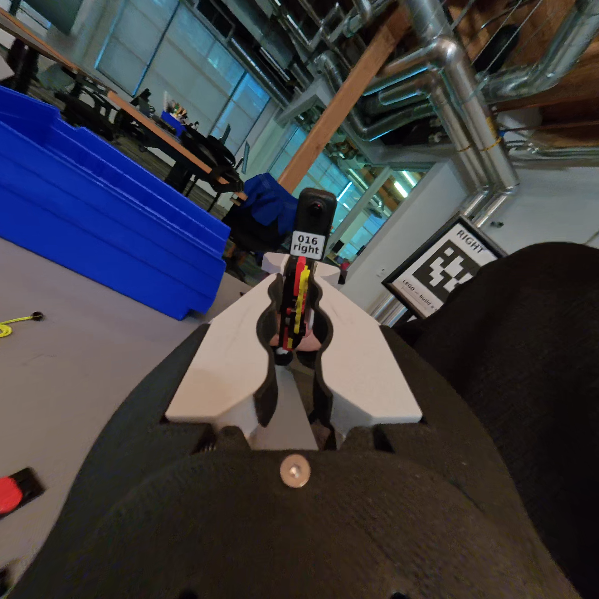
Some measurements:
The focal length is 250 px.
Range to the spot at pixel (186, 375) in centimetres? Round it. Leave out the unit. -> 7
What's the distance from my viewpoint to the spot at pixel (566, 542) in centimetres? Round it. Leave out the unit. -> 16
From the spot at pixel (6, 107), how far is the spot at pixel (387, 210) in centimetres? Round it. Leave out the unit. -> 517
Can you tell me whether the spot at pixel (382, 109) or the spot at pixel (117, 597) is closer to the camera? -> spot at pixel (117, 597)
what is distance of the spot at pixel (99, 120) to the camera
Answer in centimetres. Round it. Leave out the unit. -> 246
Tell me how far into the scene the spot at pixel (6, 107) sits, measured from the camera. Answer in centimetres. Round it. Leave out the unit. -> 28
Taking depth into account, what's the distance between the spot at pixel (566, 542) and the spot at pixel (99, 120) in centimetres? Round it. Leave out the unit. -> 366
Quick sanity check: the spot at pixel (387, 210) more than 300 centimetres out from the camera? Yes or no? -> Yes.
